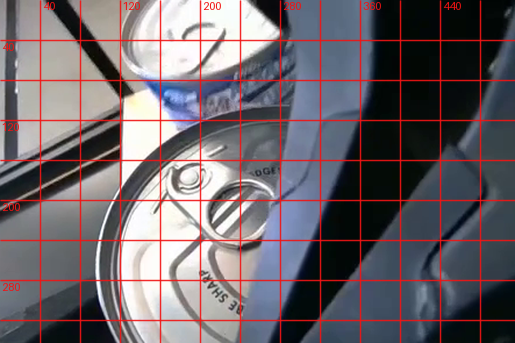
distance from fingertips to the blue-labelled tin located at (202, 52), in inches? 4.4
